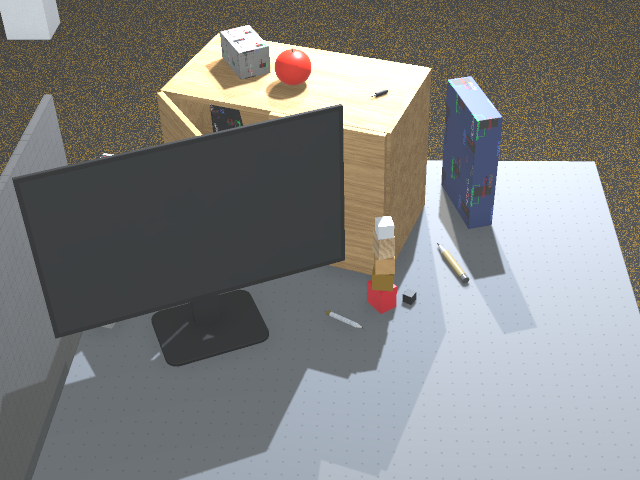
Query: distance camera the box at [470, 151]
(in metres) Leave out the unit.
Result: 2.19
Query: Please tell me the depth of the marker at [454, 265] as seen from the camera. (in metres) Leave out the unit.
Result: 2.17
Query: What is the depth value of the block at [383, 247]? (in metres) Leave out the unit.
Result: 1.98
